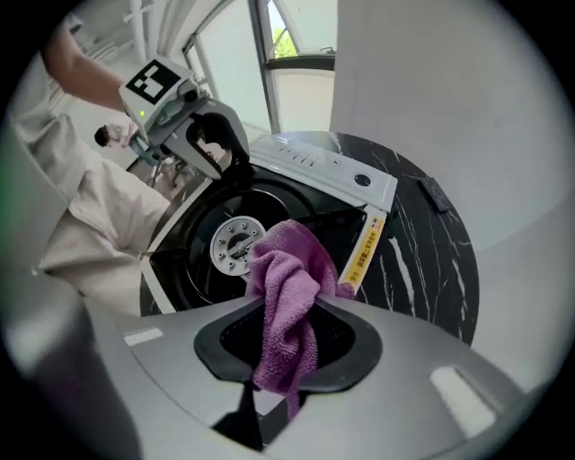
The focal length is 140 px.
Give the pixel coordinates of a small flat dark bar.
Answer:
(433, 194)

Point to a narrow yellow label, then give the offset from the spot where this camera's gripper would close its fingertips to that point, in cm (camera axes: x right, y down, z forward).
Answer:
[366,247], offset (8.6, -3.3, 1.9)

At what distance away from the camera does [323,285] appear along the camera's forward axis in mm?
106

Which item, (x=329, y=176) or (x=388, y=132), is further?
(x=388, y=132)

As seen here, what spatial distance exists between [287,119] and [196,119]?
1.550 meters

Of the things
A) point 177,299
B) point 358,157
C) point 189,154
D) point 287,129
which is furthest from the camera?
point 287,129

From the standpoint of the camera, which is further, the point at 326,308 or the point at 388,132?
the point at 388,132

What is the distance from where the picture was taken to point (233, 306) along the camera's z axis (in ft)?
0.247

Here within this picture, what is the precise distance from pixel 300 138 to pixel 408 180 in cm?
31.7

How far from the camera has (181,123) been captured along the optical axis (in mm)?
127

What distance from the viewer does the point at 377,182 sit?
0.519 ft

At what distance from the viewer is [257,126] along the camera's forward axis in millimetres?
1649

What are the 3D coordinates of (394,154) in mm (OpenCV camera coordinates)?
(311, -214, 307)

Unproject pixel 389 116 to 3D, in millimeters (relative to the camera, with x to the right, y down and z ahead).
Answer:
(415, -456, 383)

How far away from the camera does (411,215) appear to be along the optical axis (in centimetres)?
22.1

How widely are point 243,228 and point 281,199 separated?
0.057 m

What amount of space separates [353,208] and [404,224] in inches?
6.62

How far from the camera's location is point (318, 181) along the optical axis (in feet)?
0.548

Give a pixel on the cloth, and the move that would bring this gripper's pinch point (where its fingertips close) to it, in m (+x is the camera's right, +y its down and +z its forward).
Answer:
(286, 296), offset (0.006, -0.006, -0.020)

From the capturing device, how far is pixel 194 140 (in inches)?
5.75
